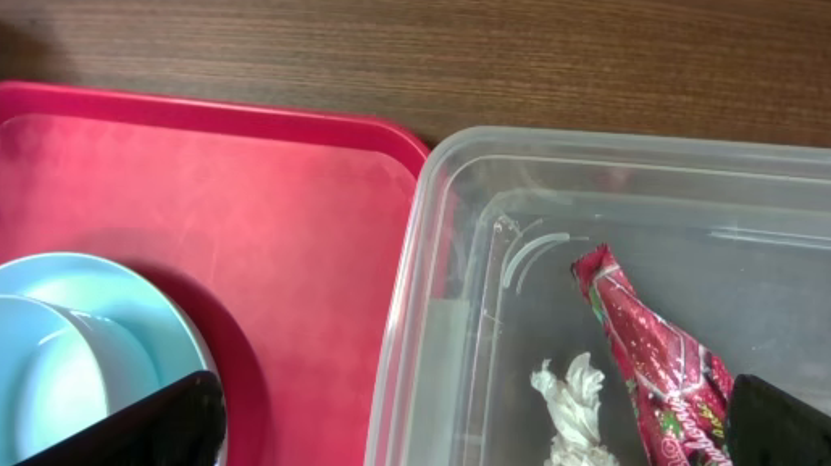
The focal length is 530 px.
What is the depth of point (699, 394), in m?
0.210
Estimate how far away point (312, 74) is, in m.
0.281
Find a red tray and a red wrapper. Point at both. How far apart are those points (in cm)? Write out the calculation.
Red tray: at (241, 199), depth ~ 27.2 cm
Red wrapper: at (678, 378), depth ~ 21.3 cm
Offset in the image plane ~ 21.8 cm
Depth offset = 27.2 - 21.3 = 5.9 cm
Distance = sqrt(offset in the image plane**2 + depth offset**2) = sqrt(21.8**2 + 5.9**2) = 22.6 cm
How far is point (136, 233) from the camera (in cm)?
27.8
